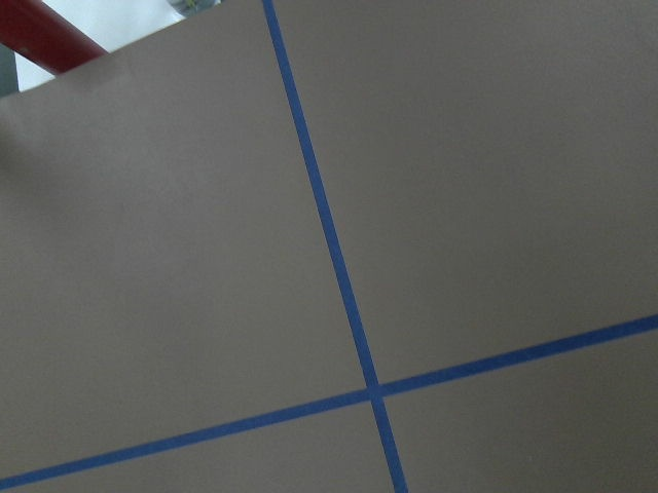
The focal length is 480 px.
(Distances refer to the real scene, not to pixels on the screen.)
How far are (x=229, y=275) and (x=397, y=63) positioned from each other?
0.766 ft

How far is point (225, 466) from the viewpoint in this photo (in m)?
0.394

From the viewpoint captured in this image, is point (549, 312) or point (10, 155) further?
point (10, 155)

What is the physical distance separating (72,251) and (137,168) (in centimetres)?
10.1

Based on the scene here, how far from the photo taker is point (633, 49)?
1.204 feet

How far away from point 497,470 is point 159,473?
0.274 meters

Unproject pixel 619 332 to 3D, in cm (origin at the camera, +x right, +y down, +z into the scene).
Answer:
(20.7, 5.9, 34.1)

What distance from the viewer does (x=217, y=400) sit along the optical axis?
0.403 m

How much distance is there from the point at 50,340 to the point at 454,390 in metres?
0.368

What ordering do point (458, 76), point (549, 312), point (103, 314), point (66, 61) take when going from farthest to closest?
point (66, 61)
point (103, 314)
point (458, 76)
point (549, 312)

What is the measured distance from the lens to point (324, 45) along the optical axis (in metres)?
0.428

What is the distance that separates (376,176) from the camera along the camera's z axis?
0.399 m

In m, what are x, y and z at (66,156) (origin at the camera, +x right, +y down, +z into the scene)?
(-0.261, -0.092, 0.474)

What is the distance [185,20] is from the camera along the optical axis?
468 millimetres

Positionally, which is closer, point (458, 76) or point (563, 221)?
point (563, 221)

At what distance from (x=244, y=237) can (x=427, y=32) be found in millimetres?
236

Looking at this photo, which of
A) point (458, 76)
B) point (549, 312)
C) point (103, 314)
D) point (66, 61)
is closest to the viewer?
point (549, 312)

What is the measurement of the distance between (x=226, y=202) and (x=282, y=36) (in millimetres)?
162

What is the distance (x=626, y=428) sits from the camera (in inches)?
13.05

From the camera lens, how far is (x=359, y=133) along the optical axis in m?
0.408

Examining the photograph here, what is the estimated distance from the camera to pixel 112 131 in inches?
18.33

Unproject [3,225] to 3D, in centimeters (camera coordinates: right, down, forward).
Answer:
(-32.8, -2.4, 48.0)
